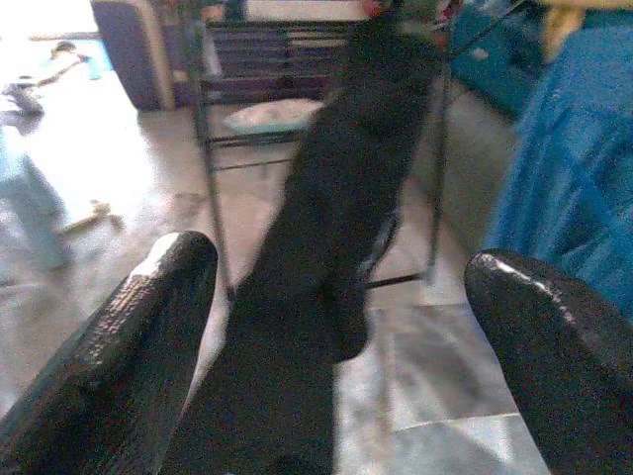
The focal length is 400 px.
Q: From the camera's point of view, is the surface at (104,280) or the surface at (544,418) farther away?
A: the surface at (104,280)
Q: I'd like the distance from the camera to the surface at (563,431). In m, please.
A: about 0.07 m
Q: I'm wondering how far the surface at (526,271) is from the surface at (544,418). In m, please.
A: about 0.03 m
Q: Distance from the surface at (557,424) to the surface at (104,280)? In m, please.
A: about 1.12 m
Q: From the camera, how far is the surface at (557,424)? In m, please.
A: about 0.07 m
